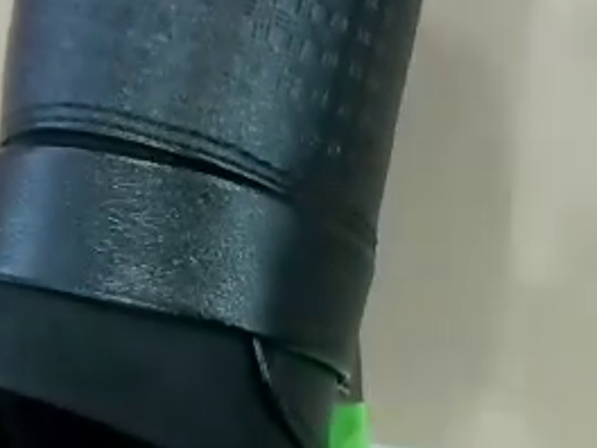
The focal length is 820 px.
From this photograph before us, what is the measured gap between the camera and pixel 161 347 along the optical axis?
107mm

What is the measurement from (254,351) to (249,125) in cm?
3.1

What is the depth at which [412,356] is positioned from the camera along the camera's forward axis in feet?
0.88

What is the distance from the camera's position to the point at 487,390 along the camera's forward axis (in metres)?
0.26

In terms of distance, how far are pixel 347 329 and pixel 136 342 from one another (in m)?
0.03

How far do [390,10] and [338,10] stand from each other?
0.01 m

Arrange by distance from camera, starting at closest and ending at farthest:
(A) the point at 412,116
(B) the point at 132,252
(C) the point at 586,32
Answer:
(B) the point at 132,252 → (C) the point at 586,32 → (A) the point at 412,116

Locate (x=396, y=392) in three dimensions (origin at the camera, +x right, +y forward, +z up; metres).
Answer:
(0.033, 0.272, -0.057)

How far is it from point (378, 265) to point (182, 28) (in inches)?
6.58

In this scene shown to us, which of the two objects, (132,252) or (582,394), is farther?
(582,394)

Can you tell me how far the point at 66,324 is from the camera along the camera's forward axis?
106 mm

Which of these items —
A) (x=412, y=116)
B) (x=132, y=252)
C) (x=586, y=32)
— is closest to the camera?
(x=132, y=252)

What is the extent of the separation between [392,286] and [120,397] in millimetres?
169

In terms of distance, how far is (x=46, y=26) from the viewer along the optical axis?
115 mm

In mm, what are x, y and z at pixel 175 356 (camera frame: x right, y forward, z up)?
(-16, 107, -18)

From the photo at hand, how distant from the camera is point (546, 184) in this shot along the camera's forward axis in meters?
0.24

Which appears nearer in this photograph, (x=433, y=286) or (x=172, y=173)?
(x=172, y=173)

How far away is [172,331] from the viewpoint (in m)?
0.11

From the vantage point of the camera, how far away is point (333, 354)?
0.12m

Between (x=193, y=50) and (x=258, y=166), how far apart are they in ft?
0.06

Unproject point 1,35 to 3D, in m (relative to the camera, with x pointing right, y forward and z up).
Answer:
(-0.116, 0.300, 0.073)

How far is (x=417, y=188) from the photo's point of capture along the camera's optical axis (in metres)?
0.26
